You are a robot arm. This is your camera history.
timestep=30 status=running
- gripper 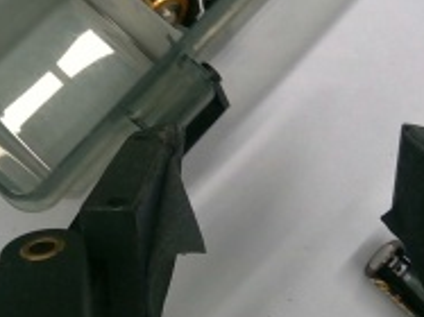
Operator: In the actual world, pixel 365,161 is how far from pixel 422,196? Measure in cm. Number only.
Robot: 6
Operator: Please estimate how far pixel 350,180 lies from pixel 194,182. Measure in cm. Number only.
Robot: 5
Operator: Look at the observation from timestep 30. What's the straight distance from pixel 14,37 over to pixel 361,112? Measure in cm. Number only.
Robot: 11
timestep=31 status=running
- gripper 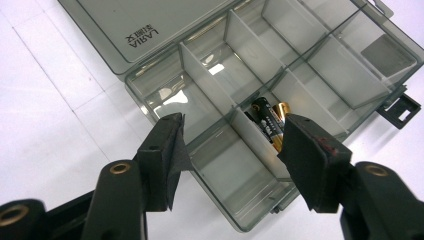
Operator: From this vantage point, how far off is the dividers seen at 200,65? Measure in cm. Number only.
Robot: 15
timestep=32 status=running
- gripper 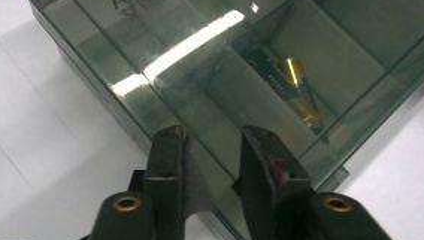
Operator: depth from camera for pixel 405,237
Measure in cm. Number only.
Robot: 17
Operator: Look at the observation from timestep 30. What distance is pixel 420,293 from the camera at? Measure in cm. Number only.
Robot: 13
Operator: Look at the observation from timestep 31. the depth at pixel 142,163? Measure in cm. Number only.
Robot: 7
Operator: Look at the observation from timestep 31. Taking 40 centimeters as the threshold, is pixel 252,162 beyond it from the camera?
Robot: No.
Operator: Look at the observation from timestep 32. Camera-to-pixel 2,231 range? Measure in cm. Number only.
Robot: 13
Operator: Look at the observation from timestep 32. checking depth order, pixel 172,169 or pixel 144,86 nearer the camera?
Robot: pixel 172,169
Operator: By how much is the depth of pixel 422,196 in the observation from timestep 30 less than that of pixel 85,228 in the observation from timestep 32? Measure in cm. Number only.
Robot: 5
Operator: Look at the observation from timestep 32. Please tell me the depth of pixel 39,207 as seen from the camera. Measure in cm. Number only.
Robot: 13
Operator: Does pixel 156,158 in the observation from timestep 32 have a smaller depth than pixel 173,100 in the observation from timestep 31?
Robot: Yes.
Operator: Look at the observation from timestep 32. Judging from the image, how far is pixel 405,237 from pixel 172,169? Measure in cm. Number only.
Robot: 15
